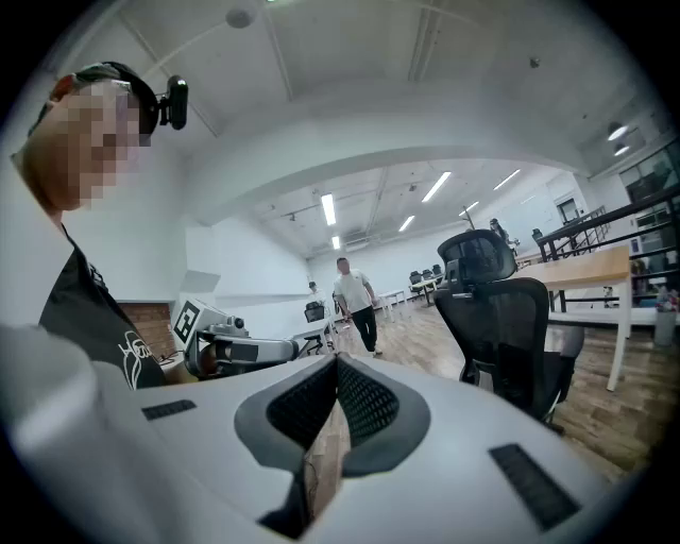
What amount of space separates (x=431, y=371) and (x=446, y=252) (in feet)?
5.247

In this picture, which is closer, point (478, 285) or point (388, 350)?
point (478, 285)

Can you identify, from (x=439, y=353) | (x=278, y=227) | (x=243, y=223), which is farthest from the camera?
(x=278, y=227)

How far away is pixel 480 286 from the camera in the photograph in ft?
1.395

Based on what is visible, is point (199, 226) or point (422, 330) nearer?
point (199, 226)

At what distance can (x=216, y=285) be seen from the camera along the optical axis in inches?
53.80

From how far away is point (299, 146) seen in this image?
3.847ft

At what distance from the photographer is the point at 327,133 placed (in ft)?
3.824

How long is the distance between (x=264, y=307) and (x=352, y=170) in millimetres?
2212

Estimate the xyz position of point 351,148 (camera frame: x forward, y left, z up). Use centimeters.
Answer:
(115.4, -9.5, 107.4)

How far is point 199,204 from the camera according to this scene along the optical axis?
3.900 ft

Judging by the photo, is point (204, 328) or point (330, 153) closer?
point (204, 328)

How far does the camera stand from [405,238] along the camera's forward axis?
5.493 metres

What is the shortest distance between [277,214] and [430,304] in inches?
192.64

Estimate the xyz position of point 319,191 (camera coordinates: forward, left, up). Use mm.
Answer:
(3066, 426, 1703)

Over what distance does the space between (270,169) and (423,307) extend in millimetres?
5087

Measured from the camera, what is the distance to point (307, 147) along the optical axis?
1.169 metres

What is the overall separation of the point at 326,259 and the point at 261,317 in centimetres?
364.6

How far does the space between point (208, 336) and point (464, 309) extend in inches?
30.82

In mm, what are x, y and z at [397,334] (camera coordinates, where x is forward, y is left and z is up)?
(3141, -1214, -1253)

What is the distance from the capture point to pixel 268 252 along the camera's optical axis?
9.941ft

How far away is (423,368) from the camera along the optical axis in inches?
63.89

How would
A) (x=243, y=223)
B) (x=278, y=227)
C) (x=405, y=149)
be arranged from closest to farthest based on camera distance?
(x=405, y=149), (x=243, y=223), (x=278, y=227)
